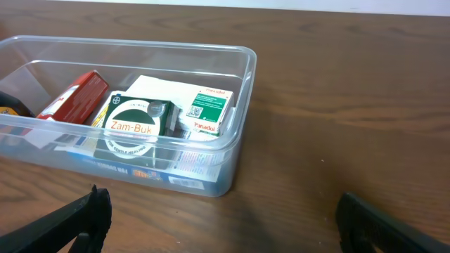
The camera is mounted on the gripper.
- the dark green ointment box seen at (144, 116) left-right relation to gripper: left
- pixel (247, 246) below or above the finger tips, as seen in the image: below
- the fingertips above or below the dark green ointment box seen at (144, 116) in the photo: below
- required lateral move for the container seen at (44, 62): left
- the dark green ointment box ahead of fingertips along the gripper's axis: 12.3 centimetres
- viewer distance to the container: 30.3 centimetres
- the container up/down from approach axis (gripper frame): 2.3 centimetres up
